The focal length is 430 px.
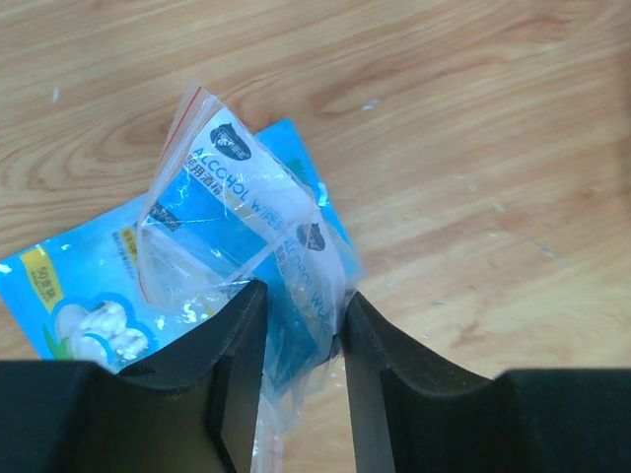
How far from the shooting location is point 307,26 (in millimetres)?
225

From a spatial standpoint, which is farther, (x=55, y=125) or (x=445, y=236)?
(x=445, y=236)

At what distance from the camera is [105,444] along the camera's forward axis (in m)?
0.038

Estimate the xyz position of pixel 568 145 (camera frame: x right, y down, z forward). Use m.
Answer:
(0.148, -0.054, 0.252)

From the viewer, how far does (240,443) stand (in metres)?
0.091

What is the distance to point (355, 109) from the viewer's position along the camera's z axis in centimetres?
23.4

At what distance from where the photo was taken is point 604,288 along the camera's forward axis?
26.8 centimetres

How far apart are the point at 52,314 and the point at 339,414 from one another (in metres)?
0.171

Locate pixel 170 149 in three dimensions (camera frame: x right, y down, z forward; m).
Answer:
(-0.050, -0.030, 0.145)

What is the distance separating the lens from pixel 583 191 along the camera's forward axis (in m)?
0.257

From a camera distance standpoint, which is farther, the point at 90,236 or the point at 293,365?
the point at 90,236

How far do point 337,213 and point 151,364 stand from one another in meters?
0.174

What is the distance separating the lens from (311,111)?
23.1 cm

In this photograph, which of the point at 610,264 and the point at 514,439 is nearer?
the point at 514,439

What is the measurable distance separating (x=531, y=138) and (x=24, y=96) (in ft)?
0.910

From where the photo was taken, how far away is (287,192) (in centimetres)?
14.1

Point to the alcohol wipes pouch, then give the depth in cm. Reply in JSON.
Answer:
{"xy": [226, 197], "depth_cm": 14.0}

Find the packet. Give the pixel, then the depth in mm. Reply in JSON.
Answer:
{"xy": [68, 297], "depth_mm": 215}

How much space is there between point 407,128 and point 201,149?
0.456 feet
